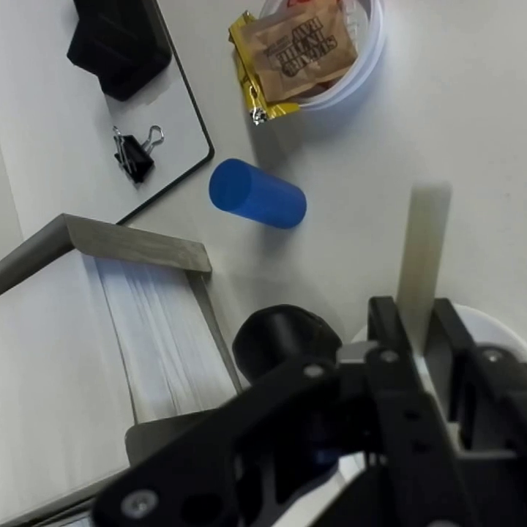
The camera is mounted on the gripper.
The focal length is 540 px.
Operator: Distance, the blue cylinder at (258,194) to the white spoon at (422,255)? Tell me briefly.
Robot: approx 15.7 centimeters
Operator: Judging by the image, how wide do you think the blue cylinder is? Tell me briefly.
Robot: Best guess: 2.9 centimeters.
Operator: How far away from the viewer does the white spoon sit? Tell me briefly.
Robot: The camera is 16.1 centimeters from the white spoon.
